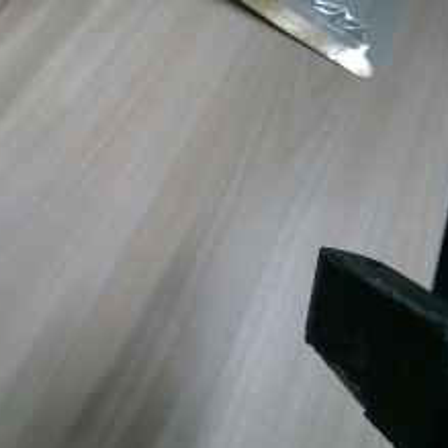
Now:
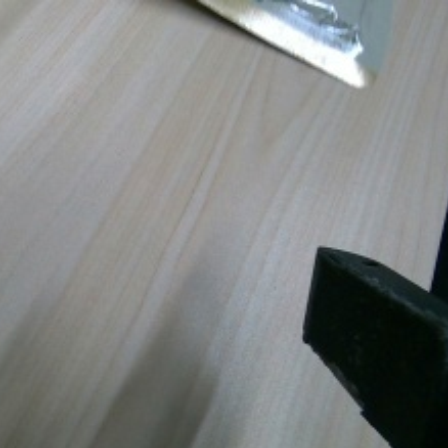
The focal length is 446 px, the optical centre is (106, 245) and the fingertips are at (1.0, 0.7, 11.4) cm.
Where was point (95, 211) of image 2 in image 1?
[133, 217]
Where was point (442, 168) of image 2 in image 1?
[443, 184]
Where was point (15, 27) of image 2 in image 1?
[59, 48]
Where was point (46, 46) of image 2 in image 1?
[87, 65]
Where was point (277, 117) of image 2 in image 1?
[294, 134]
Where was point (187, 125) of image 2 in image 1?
[214, 139]
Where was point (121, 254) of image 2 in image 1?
[157, 255]
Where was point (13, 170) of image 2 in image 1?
[61, 178]
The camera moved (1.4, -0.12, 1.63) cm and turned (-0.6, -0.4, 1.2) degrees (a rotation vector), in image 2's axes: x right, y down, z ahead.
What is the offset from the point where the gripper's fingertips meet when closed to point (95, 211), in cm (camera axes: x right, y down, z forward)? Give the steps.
Same point in image 1: (133, 217)
Lens distortion: small
Corrected for the turn = (133, 217) rotated by (0.6, 0.4, -1.2) degrees = (136, 212)
Parallax in x = 136 − 95 = 41 px
Pixels from centre = 136 − 106 = 30 px
Depth = (focal length × move right − pixels from centre × move ahead) / parallax = (446 × 1.4 − 30 × 1.63) / 41 = (624.4 − 48.9) / 41 = 575.5 / 41 = 14.0 cm
Right of the camera = (x − centre x) × depth / focal length = (95 − 106) × 14.0 / 446 = -0.3 cm
Down from the camera = (y − centre y) × depth / focal length = (211 − 245) × 14.0 / 446 = -1.1 cm
Offset = (right, down, depth) − fingertips = (-0.3, -1.1, 14.0) − (1.0, 0.7, 11.4) = (-1.3, -1.8, 2.6) cm
Between the fingers? no
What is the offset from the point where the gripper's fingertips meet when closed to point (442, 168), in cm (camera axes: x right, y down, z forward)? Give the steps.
Same point in image 1: (443, 184)
Lens distortion: small
Corrected for the turn = (443, 184) rotated by (0.6, 0.4, -1.2) degrees = (447, 172)
Parallax in x = 447 − 442 = 5 px, too small to triangulate
Estimated depth ≈ 16.9 cm
Right of the camera ≈ 12.9 cm
Down from the camera ≈ -3.0 cm
Offset = (right, down, depth) − fingertips = (12.9, -3.0, 16.9) − (1.0, 0.7, 11.4) = (11.9, -3.7, 5.5) cm
Between the fingers? no
